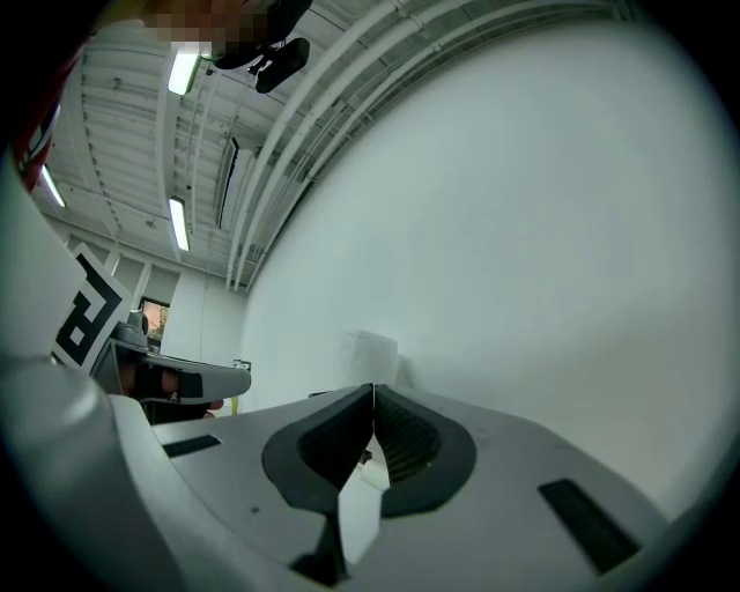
the spot at (244,190) distance to camera ... 144 cm
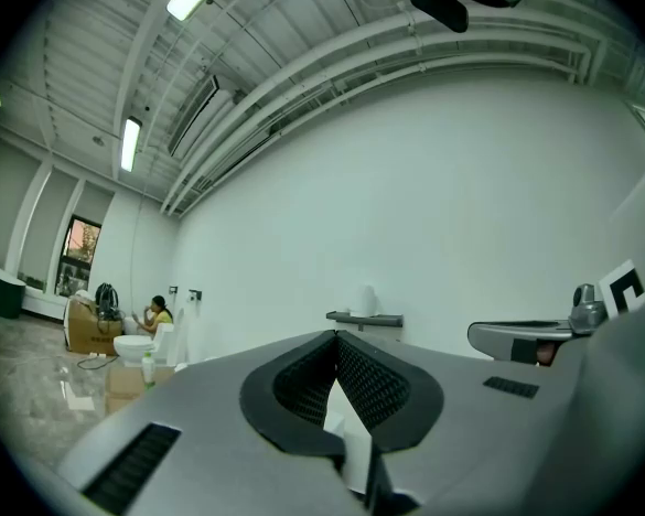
the spot at (193,219) distance to camera ... 254 cm
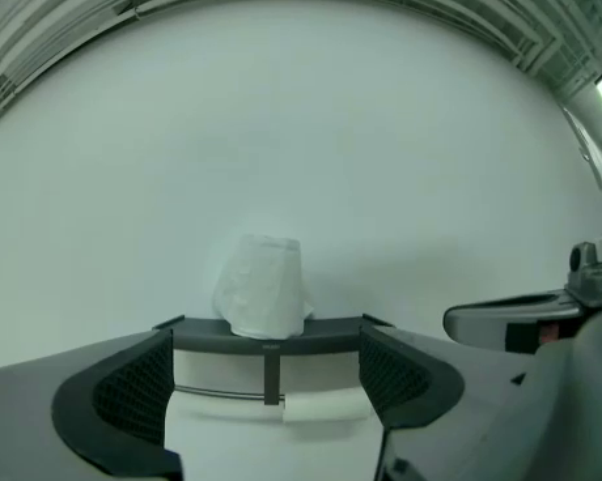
the spot at (169,232) distance to camera ... 31 cm
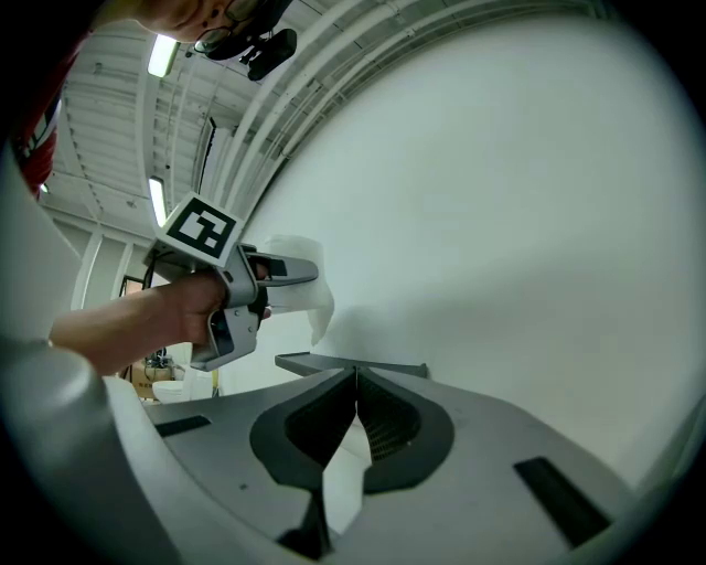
the spot at (310,179) distance to camera ... 75 cm
